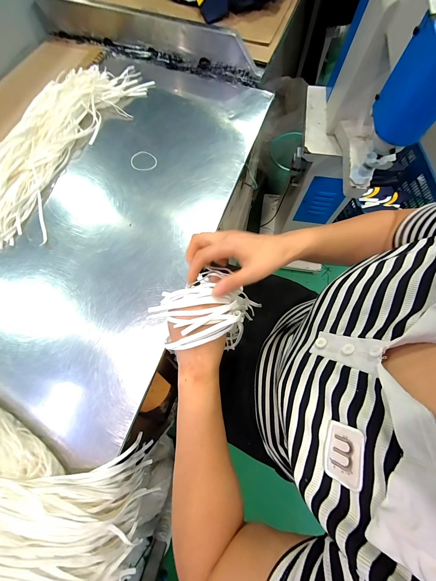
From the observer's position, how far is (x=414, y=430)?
0.150 metres

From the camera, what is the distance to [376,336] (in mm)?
208

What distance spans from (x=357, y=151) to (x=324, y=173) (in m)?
0.130

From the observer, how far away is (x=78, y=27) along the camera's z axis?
2.051ft

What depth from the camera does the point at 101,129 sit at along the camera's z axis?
555mm

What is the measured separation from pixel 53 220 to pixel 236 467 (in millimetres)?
756

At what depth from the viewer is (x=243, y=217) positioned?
74.5 centimetres

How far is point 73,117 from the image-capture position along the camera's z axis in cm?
53.0

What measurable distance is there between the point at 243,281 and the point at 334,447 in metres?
0.174

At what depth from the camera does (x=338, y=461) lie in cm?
17.8

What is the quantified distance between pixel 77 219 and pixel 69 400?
1.151 ft

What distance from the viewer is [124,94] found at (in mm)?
576

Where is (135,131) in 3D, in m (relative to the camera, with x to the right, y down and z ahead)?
(-0.197, -0.380, 0.546)

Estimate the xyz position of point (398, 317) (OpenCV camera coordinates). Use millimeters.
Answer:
(162, 24, 204)

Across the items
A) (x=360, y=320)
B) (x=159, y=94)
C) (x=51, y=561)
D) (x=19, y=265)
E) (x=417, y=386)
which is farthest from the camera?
(x=159, y=94)

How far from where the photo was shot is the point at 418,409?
0.513 ft

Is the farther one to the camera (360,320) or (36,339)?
(36,339)

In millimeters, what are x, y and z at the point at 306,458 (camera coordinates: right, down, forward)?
(77, 146, 197)

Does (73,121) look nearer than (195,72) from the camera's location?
Yes

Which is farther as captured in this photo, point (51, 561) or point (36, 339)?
point (36, 339)

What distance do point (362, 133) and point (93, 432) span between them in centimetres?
93.7

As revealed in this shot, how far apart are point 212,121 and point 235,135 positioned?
0.233ft

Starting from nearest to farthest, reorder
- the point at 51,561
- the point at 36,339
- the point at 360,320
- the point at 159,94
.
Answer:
the point at 360,320, the point at 51,561, the point at 36,339, the point at 159,94
